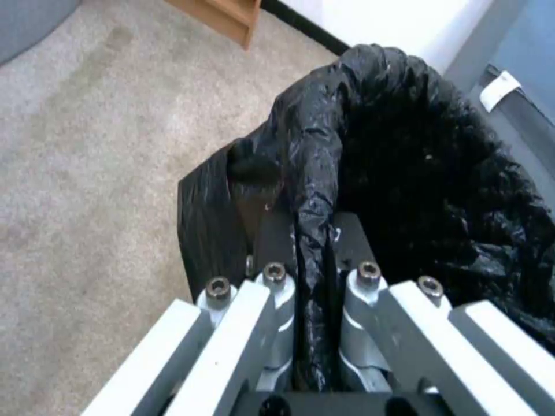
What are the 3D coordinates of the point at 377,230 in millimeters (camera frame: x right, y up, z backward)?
(83, -13, -232)

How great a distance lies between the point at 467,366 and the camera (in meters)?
0.05

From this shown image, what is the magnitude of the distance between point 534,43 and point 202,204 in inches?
53.30

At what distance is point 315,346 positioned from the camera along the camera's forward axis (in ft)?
0.27

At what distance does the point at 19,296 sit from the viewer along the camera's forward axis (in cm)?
35.0

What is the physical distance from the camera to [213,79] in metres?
0.75

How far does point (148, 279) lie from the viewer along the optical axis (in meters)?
0.43

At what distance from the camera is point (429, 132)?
187 millimetres

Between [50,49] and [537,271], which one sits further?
[50,49]

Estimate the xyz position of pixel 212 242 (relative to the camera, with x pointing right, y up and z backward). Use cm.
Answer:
(-3.2, -1.3, -14.1)

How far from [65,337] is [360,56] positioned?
0.41 metres

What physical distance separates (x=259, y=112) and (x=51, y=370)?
59.7 cm

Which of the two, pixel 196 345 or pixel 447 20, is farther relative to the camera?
pixel 447 20

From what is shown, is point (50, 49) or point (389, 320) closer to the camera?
point (389, 320)

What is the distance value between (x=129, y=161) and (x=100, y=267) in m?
0.17

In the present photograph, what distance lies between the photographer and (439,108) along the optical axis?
176mm

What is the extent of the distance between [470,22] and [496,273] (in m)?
1.25

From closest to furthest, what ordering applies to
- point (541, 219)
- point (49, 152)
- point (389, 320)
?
1. point (389, 320)
2. point (541, 219)
3. point (49, 152)

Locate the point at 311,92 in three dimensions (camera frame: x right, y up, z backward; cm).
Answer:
(1.5, 3.7, -12.0)

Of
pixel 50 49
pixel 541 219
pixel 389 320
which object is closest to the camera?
pixel 389 320

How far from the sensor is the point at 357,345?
0.08 meters

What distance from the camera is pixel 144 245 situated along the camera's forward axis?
45.0cm

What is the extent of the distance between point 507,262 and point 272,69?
825 mm
